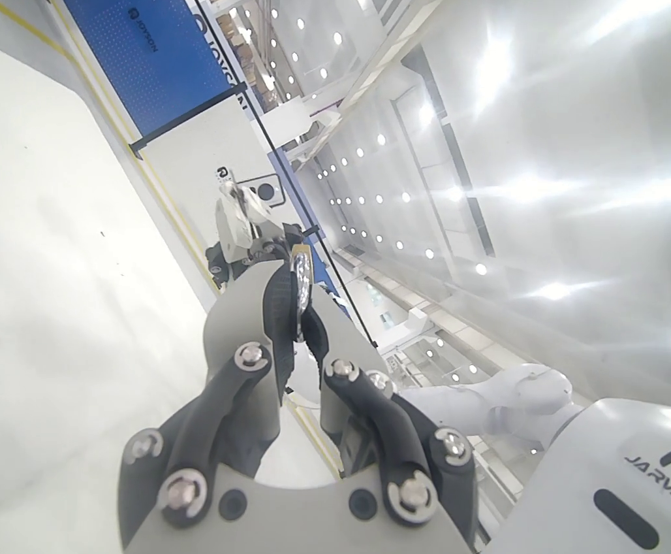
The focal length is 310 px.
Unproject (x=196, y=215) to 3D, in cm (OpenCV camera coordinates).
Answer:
(-129.6, -57.5, 283.0)

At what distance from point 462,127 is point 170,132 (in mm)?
3759

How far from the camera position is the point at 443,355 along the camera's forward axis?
6.584 meters

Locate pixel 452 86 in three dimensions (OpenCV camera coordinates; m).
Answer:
(1.535, -2.510, 4.274)

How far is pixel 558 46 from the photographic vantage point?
3.116 meters

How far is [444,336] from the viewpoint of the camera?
257.00 inches

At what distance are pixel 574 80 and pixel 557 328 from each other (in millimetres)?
3268

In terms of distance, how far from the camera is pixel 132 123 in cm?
256.2

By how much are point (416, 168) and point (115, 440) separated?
19.482 feet

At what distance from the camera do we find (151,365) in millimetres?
373

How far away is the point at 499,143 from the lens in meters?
4.161

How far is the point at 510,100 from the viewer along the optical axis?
3772 millimetres

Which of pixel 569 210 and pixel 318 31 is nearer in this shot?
pixel 569 210

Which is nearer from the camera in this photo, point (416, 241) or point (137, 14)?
point (137, 14)

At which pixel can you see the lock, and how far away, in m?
(301, 281), 0.127 m

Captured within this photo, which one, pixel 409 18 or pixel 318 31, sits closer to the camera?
pixel 409 18

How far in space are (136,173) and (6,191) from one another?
2843mm

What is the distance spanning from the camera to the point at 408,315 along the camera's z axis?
23.631 ft
